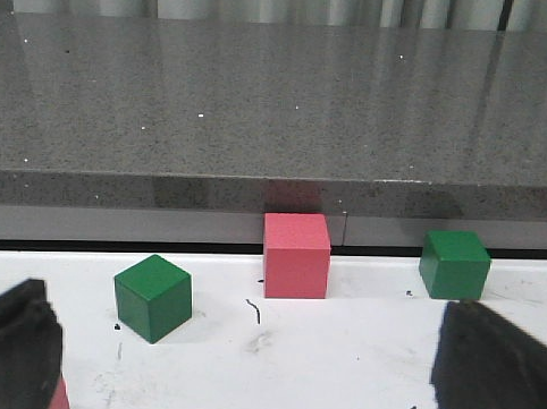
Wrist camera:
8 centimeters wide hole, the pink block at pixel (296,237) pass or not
yes
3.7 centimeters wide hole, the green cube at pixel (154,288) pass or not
no
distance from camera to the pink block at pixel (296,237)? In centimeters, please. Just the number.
51.7
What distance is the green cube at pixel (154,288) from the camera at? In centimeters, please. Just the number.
46.5
